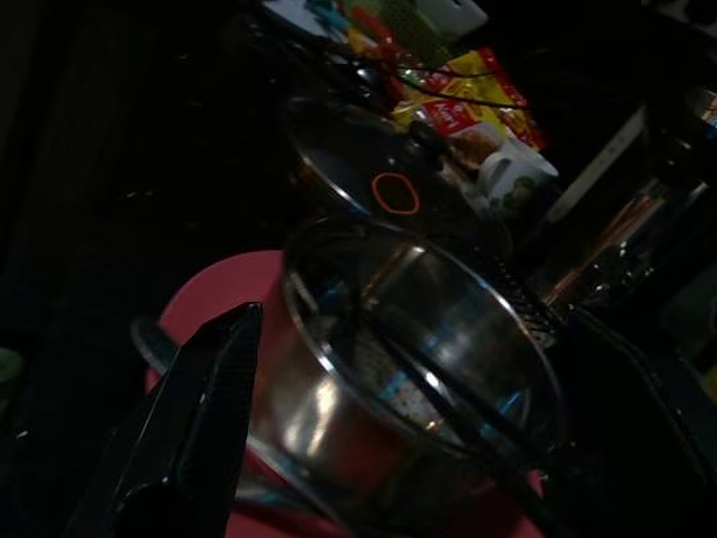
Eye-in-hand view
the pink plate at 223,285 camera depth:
25.2 centimeters
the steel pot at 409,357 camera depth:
26.8 centimeters
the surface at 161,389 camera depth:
8.0 centimeters
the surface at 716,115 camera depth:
34.7 centimeters
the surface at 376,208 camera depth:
41.6 centimeters
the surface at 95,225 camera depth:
27.4 centimeters
